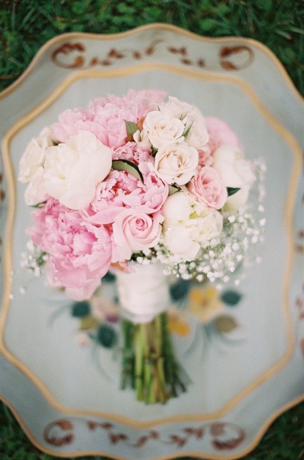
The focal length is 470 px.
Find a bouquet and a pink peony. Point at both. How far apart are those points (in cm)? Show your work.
Bouquet: at (138, 214), depth ~ 43.8 cm
Pink peony: at (108, 117), depth ~ 46.5 cm
Difference in the image plane ~ 10.1 cm
Depth difference = 46.5 - 43.8 = 2.7 cm
Distance = sqrt(difference in the image plane**2 + depth difference**2) = sqrt(10.1**2 + 2.7**2) = 10.5 cm
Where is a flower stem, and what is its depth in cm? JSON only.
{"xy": [151, 361], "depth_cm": 64.8}
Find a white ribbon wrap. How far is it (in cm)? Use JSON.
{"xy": [143, 291], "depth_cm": 61.5}
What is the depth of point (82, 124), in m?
0.459
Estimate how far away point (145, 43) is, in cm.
64.9
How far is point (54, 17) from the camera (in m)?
0.646
